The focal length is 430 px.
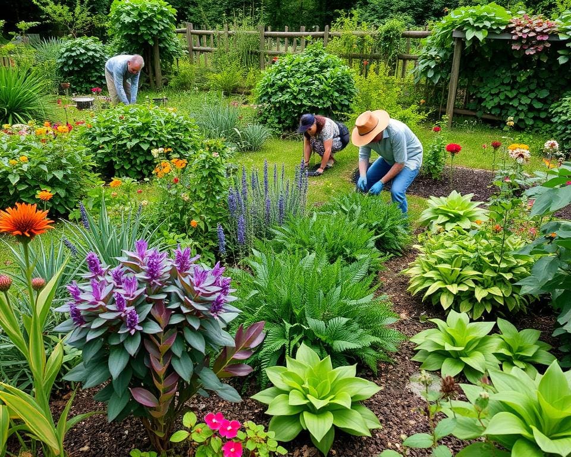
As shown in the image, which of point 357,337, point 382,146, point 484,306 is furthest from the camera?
point 382,146

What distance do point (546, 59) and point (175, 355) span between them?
27.3 ft

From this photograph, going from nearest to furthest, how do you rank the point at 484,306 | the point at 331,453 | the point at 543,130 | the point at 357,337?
the point at 331,453 → the point at 357,337 → the point at 484,306 → the point at 543,130

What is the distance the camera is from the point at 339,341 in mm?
2316

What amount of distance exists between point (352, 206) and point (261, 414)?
2.44 metres

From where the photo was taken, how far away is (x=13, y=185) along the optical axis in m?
4.59

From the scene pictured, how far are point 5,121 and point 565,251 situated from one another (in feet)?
26.4

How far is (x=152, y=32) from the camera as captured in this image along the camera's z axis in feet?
36.0

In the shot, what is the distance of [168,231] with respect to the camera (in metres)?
3.48

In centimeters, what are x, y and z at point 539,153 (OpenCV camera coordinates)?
(415, -123, 704)

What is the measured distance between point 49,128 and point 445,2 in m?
21.9

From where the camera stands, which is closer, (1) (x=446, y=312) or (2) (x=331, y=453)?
(2) (x=331, y=453)

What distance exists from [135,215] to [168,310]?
7.80ft

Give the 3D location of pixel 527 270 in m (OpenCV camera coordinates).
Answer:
(1.70, 0.29, 3.02)

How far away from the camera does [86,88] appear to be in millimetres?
11711

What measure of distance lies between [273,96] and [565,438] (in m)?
7.41

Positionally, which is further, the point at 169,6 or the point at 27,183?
the point at 169,6

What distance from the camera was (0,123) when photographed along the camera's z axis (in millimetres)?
7070

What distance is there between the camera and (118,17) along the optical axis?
1096 cm

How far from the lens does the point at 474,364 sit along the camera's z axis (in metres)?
2.46

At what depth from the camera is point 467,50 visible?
26.4 ft

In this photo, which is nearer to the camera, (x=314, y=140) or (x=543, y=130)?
(x=314, y=140)

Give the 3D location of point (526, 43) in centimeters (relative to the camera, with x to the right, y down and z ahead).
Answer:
(419, -322, 749)
